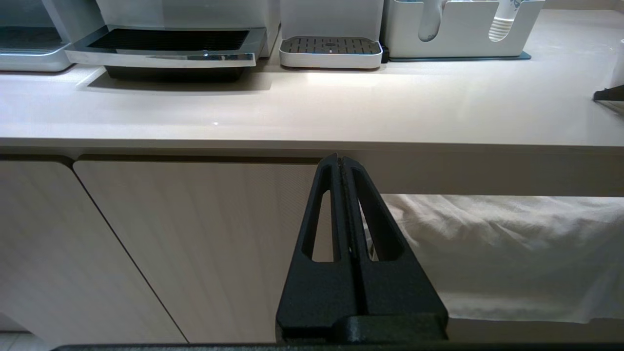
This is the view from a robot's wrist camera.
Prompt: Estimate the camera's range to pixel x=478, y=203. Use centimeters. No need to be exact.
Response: 75 centimeters, roughly.

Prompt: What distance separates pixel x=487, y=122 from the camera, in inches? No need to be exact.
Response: It's 18 inches away.

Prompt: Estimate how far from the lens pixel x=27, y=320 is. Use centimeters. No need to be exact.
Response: Maybe 83 centimeters.

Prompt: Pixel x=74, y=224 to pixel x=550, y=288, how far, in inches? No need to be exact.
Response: Approximately 40 inches.

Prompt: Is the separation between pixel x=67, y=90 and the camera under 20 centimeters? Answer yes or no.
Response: no

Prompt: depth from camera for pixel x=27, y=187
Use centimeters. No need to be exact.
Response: Looks like 48 centimeters.

